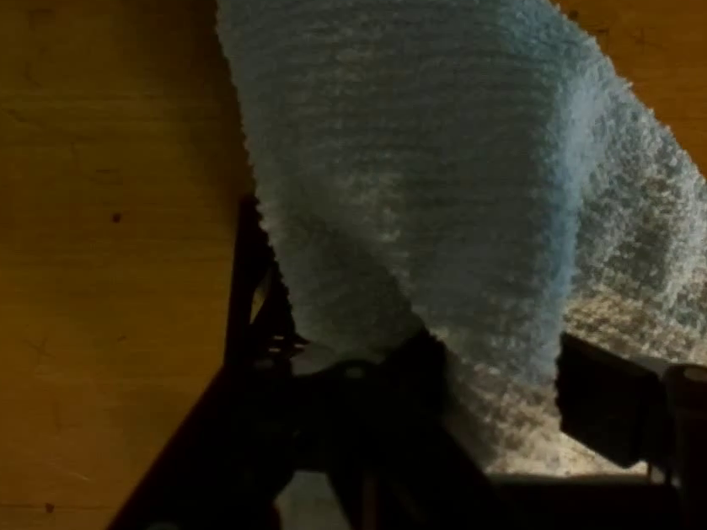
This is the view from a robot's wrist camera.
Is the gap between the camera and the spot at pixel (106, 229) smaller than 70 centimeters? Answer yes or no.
Yes.

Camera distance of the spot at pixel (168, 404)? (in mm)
The spot at pixel (168, 404) sits about 342 millimeters away.

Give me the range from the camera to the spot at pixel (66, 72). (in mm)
Looks like 306 millimeters.

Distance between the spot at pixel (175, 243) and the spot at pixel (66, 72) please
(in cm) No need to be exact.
My estimate is 10 centimeters.

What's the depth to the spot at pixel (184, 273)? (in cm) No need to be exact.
Maybe 33 centimeters.

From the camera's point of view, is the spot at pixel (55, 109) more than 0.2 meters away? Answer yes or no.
Yes.

